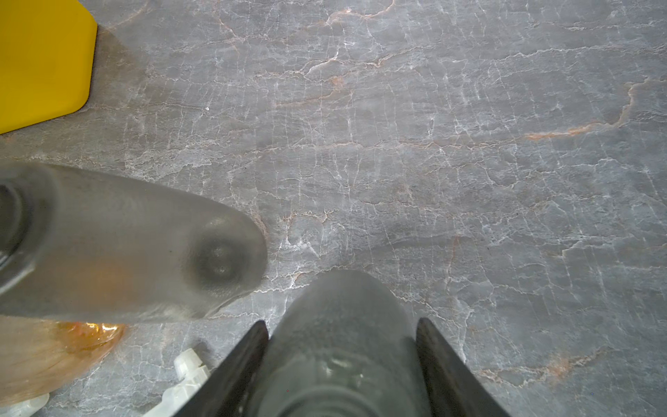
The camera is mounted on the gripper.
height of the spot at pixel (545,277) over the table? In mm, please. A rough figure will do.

0

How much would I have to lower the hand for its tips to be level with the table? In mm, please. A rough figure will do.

93

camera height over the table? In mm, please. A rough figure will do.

198

